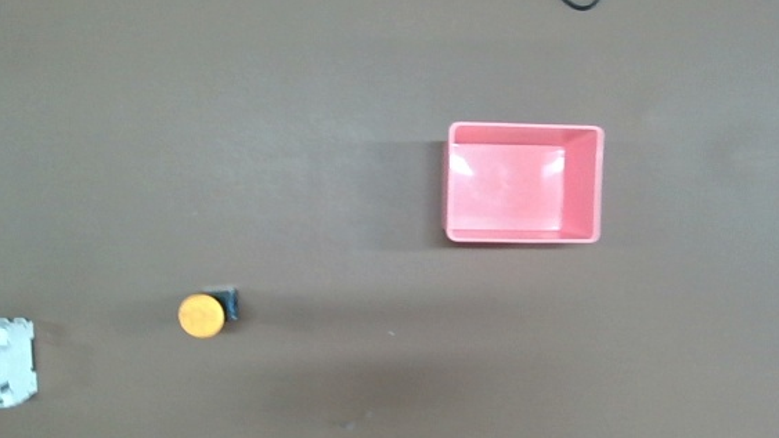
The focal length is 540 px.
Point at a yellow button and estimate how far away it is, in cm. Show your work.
Location: (201, 314)
Edge pixels: (185, 299), (217, 332)
Size in the image = sqrt((217 - 185)^2 + (332 - 299)^2) = 46 px
True size ≈ 4.1 cm
Depth = focal length * true size / size in the image = 540 * 4.1 / 46 = 48.1 cm
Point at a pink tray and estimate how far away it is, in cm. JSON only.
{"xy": [523, 183], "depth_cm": 56.4}
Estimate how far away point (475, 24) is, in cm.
55.0
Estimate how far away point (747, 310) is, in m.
0.596
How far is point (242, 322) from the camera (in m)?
0.558
